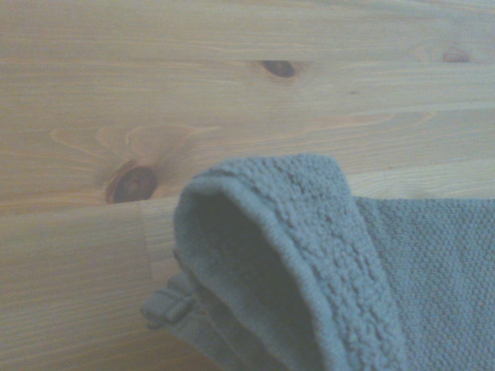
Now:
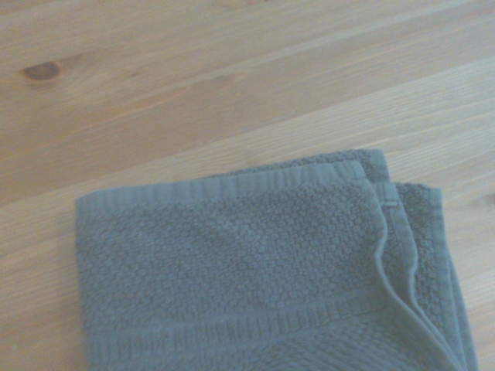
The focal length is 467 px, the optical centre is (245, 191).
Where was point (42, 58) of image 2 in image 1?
[279, 56]
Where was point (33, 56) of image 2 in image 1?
[271, 51]
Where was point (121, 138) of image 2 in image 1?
[345, 146]
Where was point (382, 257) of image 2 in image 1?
out of view
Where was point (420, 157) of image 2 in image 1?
out of view
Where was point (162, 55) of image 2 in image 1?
[372, 81]
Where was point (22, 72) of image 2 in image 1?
[262, 63]
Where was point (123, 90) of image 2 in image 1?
[344, 104]
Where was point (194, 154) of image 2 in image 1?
[399, 174]
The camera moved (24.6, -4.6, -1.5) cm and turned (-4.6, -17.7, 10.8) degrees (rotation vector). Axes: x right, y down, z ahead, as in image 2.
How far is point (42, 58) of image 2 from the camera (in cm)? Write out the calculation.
In image 1: (279, 56)
Lens distortion: small
With the camera's turn undone = (279, 56) rotated by (4.6, 17.7, -10.8) degrees = (401, -15)
Shift in x = 401 − 42 = 359 px
Pixels from centre = 401 − 245 = 156 px
Depth = (focal length × move right − pixels from centre × move ahead) ÷ shift = (467 × 24.6 − 156 × (-1.5)) ÷ 359 = (11488.2 − (-234)) ÷ 359 = 11722.2 ÷ 359 = 32.7 cm
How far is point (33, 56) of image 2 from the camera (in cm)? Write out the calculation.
In image 1: (271, 51)
Lens distortion: small
With the camera's turn undone = (271, 51) rotated by (4.6, 17.7, -10.8) degrees = (391, -18)
Shift in x = 391 − 33 = 358 px
Pixels from centre = 391 − 245 = 146 px
Depth = (focal length × move right − pixels from centre × move ahead) ÷ shift = (467 × 24.6 − 146 × (-1.5)) ÷ 358 = (11488.2 − (-219)) ÷ 358 = 11707.2 ÷ 358 = 32.7 cm
